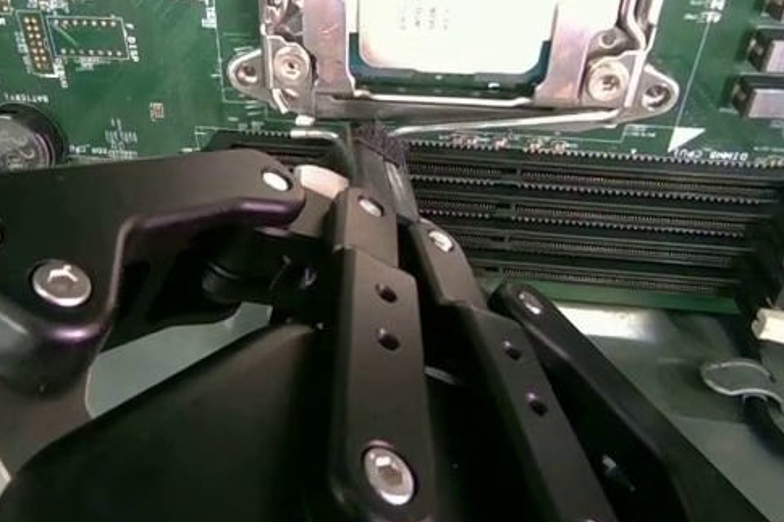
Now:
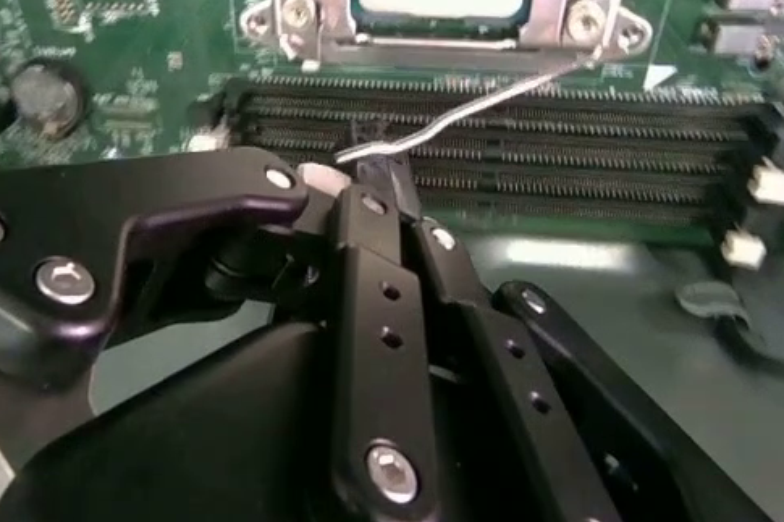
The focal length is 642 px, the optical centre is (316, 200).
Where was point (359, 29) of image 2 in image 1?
[358, 85]
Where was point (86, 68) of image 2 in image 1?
[61, 117]
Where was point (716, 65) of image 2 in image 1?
[749, 129]
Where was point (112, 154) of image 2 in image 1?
hidden
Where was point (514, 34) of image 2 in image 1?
[529, 92]
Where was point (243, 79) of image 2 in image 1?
[231, 132]
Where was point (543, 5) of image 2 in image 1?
[562, 61]
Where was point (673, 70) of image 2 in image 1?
[700, 132]
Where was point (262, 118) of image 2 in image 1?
hidden
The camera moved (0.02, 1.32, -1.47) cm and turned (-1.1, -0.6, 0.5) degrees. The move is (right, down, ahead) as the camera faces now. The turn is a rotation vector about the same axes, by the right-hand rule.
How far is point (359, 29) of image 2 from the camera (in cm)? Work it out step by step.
Match in image 1: (358, 85)
Lens distortion: small
Corrected for the turn = (358, 85) rotated by (1.1, 0.6, -0.5) degrees = (364, 72)
Disparity in y = 72 - 29 = 43 px
Pixels from centre = 72 - 200 = -128 px
Depth = (focal length · move down - pixels from centre · move ahead) / disparity = (642 · 1.32 - (-128) · (-1.47)) / 43 = (847.44 - 188.16) / 43 = 659.28 / 43 = 15.3 cm
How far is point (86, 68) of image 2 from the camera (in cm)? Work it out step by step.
Match in image 1: (61, 117)
Lens distortion: small
Corrected for the turn = (61, 117) rotated by (1.1, 0.6, -0.5) degrees = (67, 107)
Disparity in y = 107 - 68 = 39 px
Pixels from centre = 107 - 200 = -93 px
Depth = (focal length · move down - pixels from centre · move ahead) / disparity = (642 · 1.32 - (-93) · (-1.47)) / 39 = (847.44 - 136.71) / 39 = 710.73 / 39 = 18.2 cm
